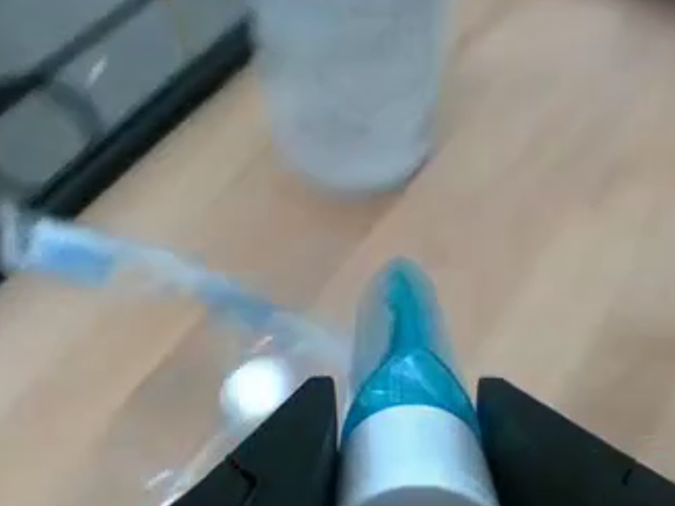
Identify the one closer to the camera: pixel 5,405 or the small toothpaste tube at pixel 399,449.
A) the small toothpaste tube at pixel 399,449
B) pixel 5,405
A
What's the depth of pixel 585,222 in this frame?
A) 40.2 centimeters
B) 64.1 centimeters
A
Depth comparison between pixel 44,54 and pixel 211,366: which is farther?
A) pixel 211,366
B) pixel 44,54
B
